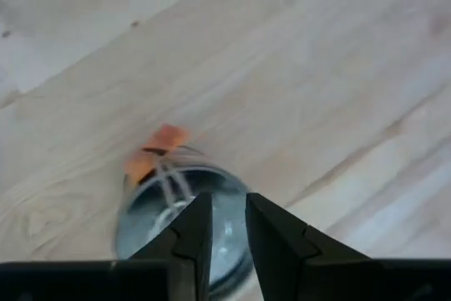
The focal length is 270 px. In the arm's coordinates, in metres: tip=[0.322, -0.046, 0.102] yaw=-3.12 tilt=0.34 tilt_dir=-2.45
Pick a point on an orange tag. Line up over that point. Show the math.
Orange tag: pixel (170, 137)
Where the gripper would land: (178, 159)
Error right in the image: about -0.006 m
Error up in the image: about 0.017 m
Image right, in the arm's axes = (cos(yaw), sin(yaw)) = (cos(-3.12), sin(-3.12)) = (-1.000, -0.022)
Image up, in the arm's axes = (-sin(yaw), cos(yaw)) = (0.022, -1.000)
Move = error right * image right + error up * image up = -0.006 * (-1.000, -0.022) + 0.017 * (0.022, -1.000) = (0.006, -0.017) m
New position = tip + move = (0.322, -0.046) + (0.006, -0.017) = (0.328, -0.063) m
Length of the move = sqrt(0.006^2 + (-0.017)^2) = 0.018 m
Lined up before the move (within 0.02 m)? 0.018 < 0.02, so yes
